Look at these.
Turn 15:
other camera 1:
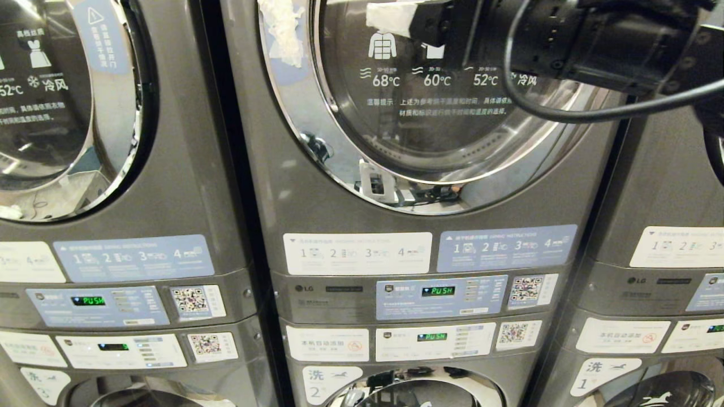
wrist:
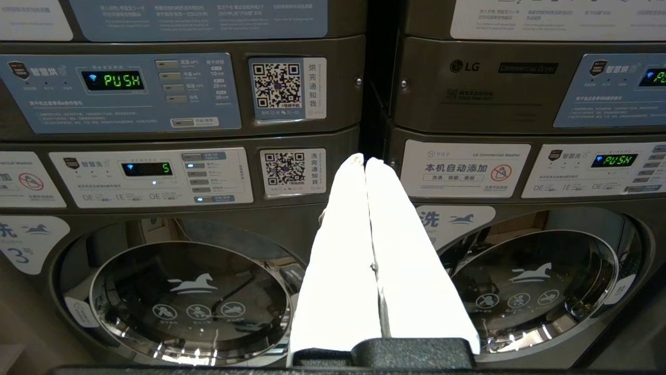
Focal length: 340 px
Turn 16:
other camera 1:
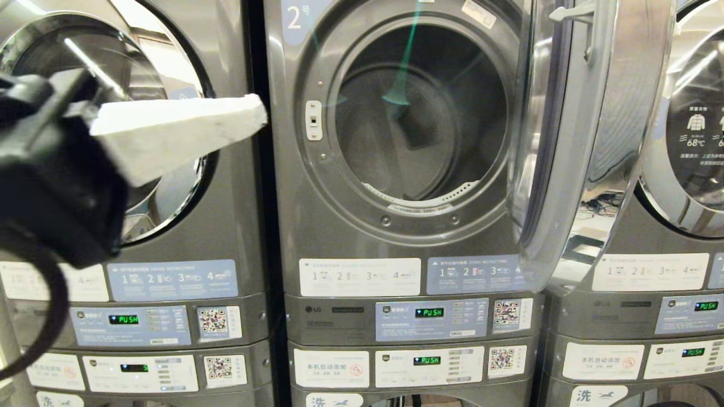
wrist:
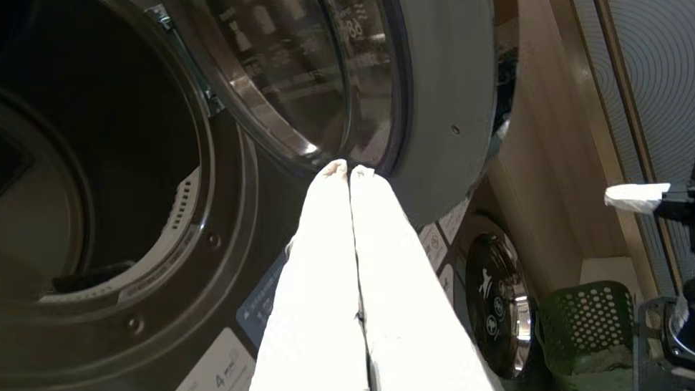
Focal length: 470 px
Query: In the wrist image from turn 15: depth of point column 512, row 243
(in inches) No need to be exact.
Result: 27 inches.
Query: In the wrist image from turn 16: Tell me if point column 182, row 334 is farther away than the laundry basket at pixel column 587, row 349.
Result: No.
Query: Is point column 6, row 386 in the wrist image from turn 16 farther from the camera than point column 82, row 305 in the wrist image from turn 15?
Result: No.
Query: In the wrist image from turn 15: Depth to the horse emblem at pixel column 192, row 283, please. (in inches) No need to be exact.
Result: 28 inches.
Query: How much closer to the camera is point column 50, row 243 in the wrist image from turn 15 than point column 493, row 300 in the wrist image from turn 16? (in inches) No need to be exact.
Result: 30 inches.
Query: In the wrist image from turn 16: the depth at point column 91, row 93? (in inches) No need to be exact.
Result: 22 inches.
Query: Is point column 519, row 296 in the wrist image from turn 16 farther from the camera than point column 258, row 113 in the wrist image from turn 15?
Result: Yes.
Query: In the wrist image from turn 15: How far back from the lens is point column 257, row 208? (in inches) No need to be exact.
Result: 23 inches.
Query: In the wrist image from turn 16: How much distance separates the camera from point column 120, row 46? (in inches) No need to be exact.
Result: 24 inches.
